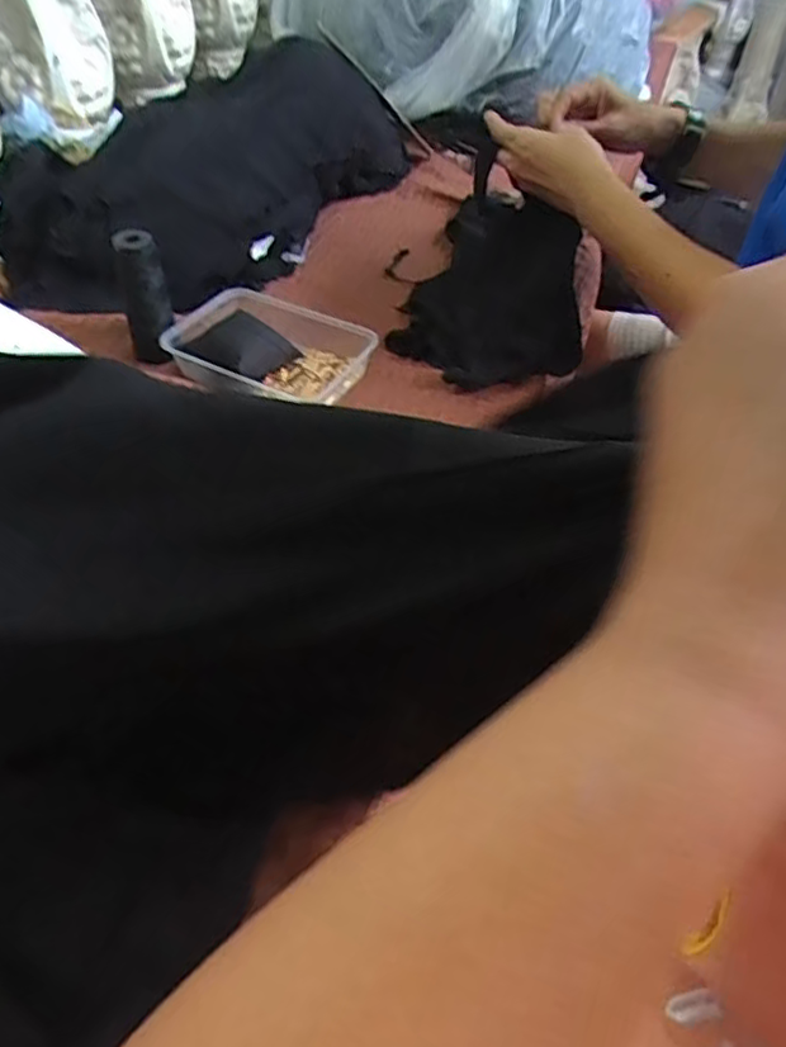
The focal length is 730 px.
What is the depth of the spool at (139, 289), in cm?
65.5
